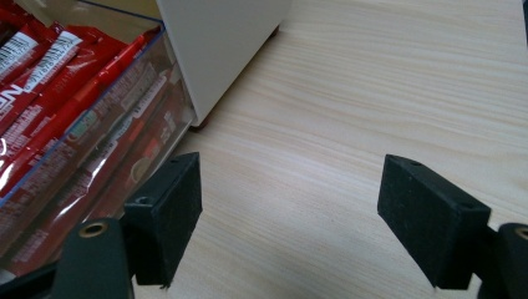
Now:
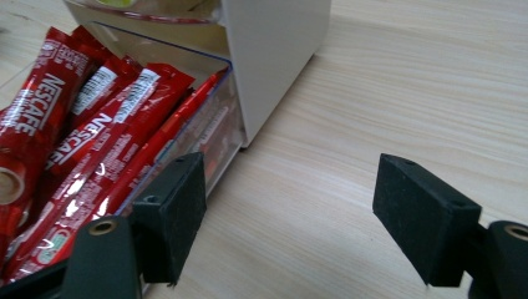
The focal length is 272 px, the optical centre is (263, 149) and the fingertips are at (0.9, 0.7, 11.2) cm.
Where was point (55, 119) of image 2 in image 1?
out of view
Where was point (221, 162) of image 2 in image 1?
[166, 141]
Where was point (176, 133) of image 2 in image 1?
[93, 103]
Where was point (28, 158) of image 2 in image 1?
out of view
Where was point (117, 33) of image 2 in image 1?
out of view
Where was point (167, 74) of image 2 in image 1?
[92, 38]
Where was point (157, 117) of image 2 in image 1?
[76, 86]
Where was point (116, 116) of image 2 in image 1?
[25, 85]
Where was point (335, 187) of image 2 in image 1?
[296, 166]
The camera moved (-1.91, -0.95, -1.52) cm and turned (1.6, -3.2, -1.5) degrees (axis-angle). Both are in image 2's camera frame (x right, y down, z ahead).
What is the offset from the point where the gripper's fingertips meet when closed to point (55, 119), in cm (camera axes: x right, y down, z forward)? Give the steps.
Match in image 1: out of view, so can't triangulate
Depth by eye ≈ 13.1 cm
Right of the camera ≈ -10.2 cm
Down from the camera ≈ -1.4 cm
Offset = (right, down, depth) - fingertips = (-10.2, -1.4, 13.1) - (0.9, 0.7, 11.2) = (-11.1, -2.1, 1.9) cm
Between the fingers? no
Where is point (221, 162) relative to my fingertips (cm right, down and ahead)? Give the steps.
Match in image 1: (166, 141)
Lens distortion: small
Corrected for the turn = (166, 141) rotated by (-1.6, 3.2, 1.5) degrees = (183, 146)
Parallax in x = 183 - 221 = -38 px
Pixels from centre = 183 - 263 = -80 px
Depth = (focal length * move right - pixels from centre * move ahead) / parallax = (272 * (-1.91) - (-80) * (-1.52)) / (-38) = (-519.52 - 121.6) / (-38) = -641.12 / (-38) = 16.9 cm
Right of the camera = (x - centre x) * depth / focal length = (221 - 263) * 16.9 / 272 = -2.6 cm
Down from the camera = (y - centre y) * depth / focal length = (162 - 149) * 16.9 / 272 = 0.8 cm
Offset = (right, down, depth) - fingertips = (-2.6, 0.8, 16.9) - (0.9, 0.7, 11.2) = (-3.5, 0.1, 5.7) cm
Between the fingers? no
